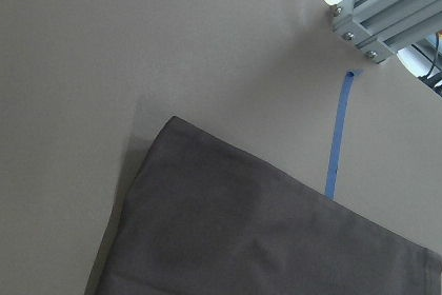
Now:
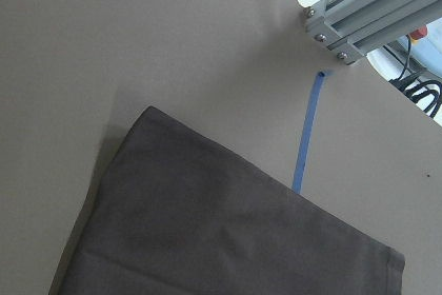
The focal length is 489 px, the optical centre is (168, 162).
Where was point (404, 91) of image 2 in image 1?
[434, 88]
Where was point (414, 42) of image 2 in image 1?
[441, 38]
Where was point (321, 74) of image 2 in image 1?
[350, 74]
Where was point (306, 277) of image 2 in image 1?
[343, 288]
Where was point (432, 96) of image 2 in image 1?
out of view
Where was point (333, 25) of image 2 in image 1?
[361, 23]
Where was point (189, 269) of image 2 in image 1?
[222, 284]
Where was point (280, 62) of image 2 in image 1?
[307, 63]
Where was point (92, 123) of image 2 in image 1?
[116, 135]
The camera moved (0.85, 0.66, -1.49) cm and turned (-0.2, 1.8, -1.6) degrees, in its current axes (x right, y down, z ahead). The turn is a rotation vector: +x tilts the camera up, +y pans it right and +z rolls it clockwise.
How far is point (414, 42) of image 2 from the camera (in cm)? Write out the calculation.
Same point in image 1: (441, 38)
Lens distortion: small
With the camera's turn undone = (441, 38) rotated by (0.2, -1.8, 1.6) degrees = (425, 46)
Shift in x = 425 - 414 = 11 px
Pixels from centre = 425 - 168 = 257 px
Depth = (focal length × move right - pixels from centre × move ahead) / shift = (489 × 0.85 - 257 × (-1.49)) / 11 = (415.65 - (-382.93)) / 11 = 798.58 / 11 = 72.6 cm
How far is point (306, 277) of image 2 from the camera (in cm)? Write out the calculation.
Same point in image 1: (343, 288)
Lens distortion: small
With the camera's turn undone = (343, 288) rotated by (0.2, -1.8, 1.6) degrees = (322, 289)
Shift in x = 322 - 306 = 16 px
Pixels from centre = 322 - 168 = 154 px
Depth = (focal length × move right - pixels from centre × move ahead) / shift = (489 × 0.85 - 154 × (-1.49)) / 16 = (415.65 - (-229.46)) / 16 = 645.11 / 16 = 40.3 cm
